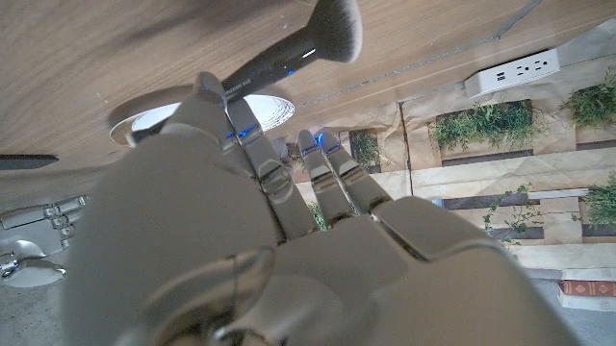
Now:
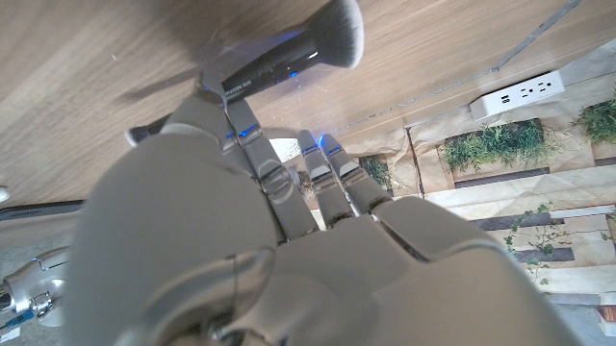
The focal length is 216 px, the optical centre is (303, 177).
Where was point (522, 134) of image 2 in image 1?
[512, 114]
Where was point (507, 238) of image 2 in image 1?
[486, 217]
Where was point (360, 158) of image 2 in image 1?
[350, 131]
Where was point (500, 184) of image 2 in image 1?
[485, 163]
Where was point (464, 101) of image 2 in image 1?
[460, 76]
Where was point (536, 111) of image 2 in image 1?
[528, 92]
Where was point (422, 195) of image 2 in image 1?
[409, 172]
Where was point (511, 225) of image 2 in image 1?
[491, 204]
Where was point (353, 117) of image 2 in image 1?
[345, 82]
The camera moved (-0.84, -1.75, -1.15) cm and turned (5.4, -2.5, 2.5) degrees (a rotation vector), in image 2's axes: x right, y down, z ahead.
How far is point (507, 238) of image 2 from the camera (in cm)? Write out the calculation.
Same point in image 1: (486, 217)
Lens distortion: small
Without the rotation = (486, 217) rotated by (-5.4, 2.5, -2.5) degrees = (509, 232)
Disparity in y = 232 - 238 = -6 px, too small to triangulate
Depth: about 54.0 cm
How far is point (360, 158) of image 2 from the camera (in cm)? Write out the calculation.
Same point in image 1: (350, 131)
Lens distortion: small
Without the rotation = (350, 131) rotated by (-5.4, 2.5, -2.5) degrees = (358, 149)
Disparity in y = 149 - 158 = -9 px, too small to triangulate
Depth: about 64.9 cm
